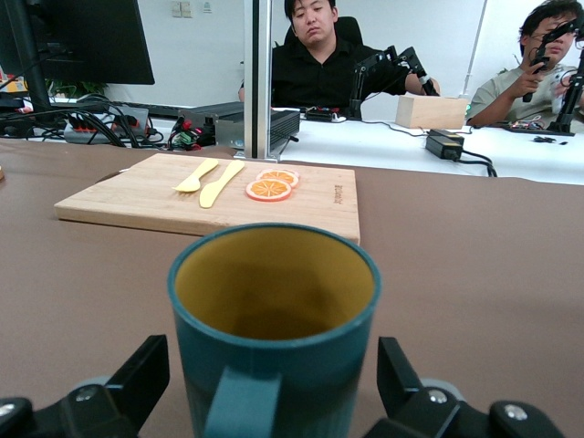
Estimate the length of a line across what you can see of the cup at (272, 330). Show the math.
True size ≈ 6.3 cm
Opposite edges: (177, 330), (369, 330)
Apparent size = 369 − 177 = 192 px
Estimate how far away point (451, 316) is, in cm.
27.1
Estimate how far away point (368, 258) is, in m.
0.137
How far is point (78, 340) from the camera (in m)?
0.226
